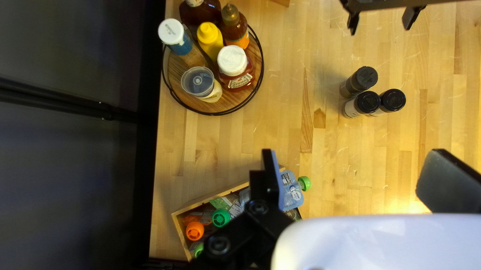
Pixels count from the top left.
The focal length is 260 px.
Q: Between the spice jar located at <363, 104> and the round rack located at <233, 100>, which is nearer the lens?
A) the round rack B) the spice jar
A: B
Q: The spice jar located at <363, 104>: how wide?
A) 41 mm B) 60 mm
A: A
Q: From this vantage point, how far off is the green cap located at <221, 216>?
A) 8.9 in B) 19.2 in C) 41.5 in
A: B
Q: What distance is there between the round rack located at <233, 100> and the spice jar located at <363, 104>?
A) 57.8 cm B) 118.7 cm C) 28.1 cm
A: C
